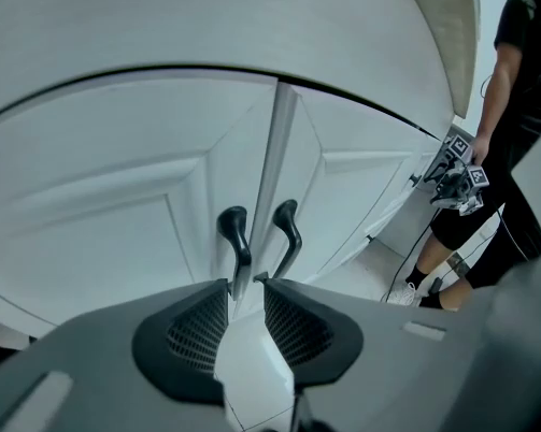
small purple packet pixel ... No small purple packet in this image.
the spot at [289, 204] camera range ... 13 cm.
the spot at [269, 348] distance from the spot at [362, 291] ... 49 cm.
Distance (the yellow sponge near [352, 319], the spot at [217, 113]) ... No yellow sponge visible.
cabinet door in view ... Yes.
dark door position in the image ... Dark door not visible.
